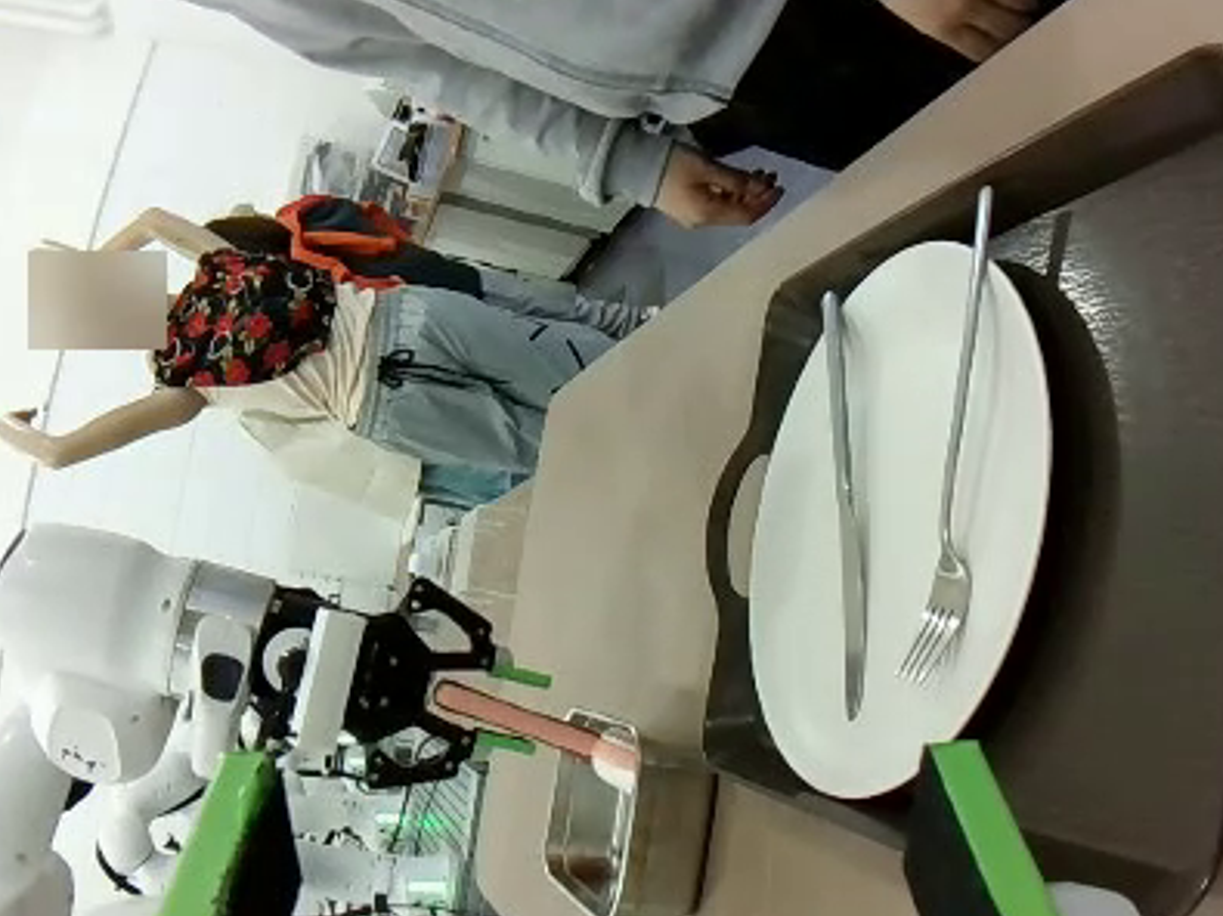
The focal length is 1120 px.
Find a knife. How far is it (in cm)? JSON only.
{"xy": [831, 307], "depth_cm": 57.8}
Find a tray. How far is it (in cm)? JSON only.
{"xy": [1140, 246], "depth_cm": 38.7}
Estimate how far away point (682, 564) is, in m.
0.815
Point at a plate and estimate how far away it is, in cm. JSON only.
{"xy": [908, 314], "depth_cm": 52.1}
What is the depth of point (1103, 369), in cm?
39.8
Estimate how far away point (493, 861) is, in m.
1.167
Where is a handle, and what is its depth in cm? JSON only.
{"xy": [983, 221], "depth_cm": 44.1}
